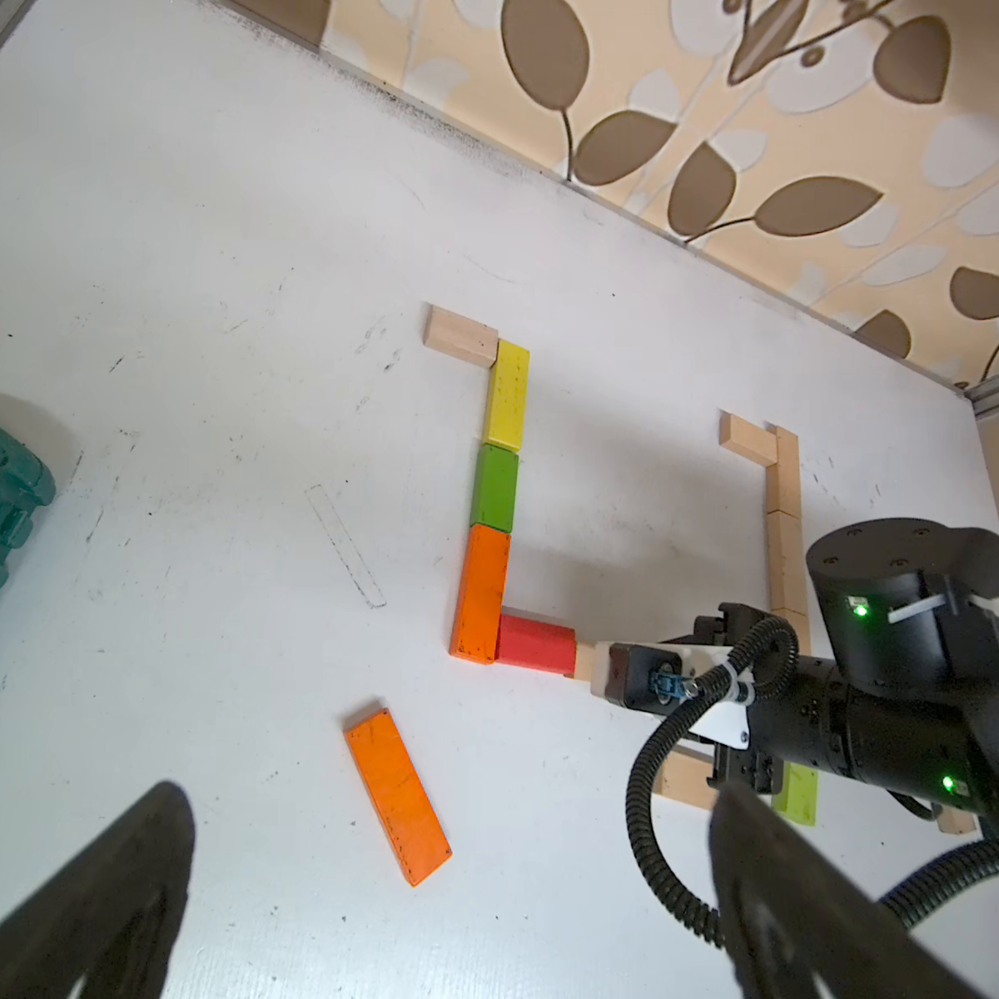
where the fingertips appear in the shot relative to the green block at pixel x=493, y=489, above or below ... below
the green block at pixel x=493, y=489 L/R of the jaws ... right
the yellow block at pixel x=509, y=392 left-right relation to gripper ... right
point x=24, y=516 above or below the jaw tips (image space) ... above
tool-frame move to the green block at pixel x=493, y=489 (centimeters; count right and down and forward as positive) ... +3.1, +9.4, +31.2
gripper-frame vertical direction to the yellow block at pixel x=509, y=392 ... down
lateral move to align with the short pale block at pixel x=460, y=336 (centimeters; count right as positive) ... +0.7
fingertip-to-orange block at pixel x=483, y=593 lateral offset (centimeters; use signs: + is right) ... +2.1
